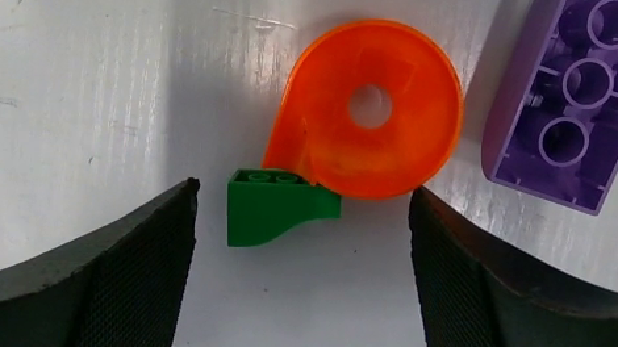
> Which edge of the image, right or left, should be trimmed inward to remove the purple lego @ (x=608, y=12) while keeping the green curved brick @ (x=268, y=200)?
Right
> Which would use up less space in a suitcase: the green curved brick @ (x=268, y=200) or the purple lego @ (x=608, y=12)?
The green curved brick
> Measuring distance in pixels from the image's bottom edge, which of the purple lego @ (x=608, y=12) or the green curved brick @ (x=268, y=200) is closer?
The green curved brick
